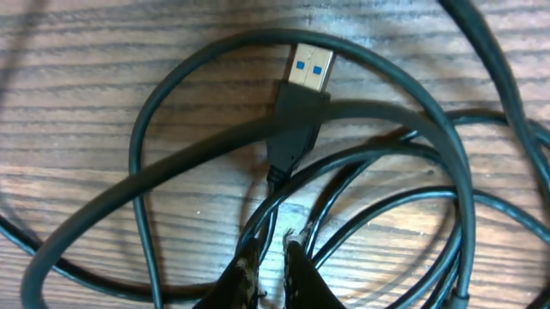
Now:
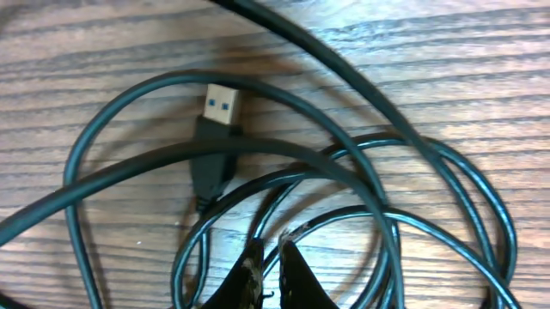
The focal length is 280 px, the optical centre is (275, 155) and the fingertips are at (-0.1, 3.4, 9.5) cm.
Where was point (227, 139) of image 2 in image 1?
[314, 106]
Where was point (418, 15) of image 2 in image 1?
out of view
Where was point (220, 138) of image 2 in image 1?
[308, 106]
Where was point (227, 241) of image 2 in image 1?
[290, 216]
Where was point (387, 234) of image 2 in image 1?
[469, 219]
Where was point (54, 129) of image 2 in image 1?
[121, 87]
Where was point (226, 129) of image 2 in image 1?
[316, 96]
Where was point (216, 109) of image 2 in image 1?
[304, 73]
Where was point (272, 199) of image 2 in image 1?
[344, 176]
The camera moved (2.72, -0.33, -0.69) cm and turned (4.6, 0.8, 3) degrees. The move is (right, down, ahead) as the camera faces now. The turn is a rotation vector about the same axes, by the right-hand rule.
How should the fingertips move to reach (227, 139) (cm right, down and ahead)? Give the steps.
Match in image 1: (314, 106)
Lens distortion: small
Without the rotation = (314, 106) rotated by (-4.6, -0.8, -3) degrees = (308, 127)
Disparity in x = 308 - 227 = 81 px
Pixels from centre = 308 - 275 = 33 px
Depth = (focal length · move right - pixels from centre · move ahead) / disparity = (280 · 2.72 - 33 · (-0.69)) / 81 = (761.6 - (-22.77)) / 81 = 784.37 / 81 = 9.7 cm
Right of the camera = (x - centre x) · depth / focal length = (227 - 275) · 9.7 / 280 = -1.7 cm
Down from the camera = (y - centre y) · depth / focal length = (139 - 155) · 9.7 / 280 = -0.6 cm
From the fingertips = (right, down, depth) - fingertips = (-1.7, -0.6, 9.7) - (-0.1, 3.4, 9.5) = (-1.6, -4.0, 0.2) cm
Between the fingers? no
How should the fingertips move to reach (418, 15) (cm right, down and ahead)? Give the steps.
Match in image 1: out of view, so can't triangulate
Estimated depth ≈ 9.6 cm
Right of the camera = (x - centre x) · depth / focal length = (418 - 275) · 9.6 / 280 = 4.9 cm
Down from the camera = (y - centre y) · depth / focal length = (15 - 155) · 9.6 / 280 = -4.8 cm
From the fingertips = (right, down, depth) - fingertips = (4.9, -4.8, 9.6) - (-0.1, 3.4, 9.5) = (5.0, -8.2, 0.1) cm
Between the fingers? no
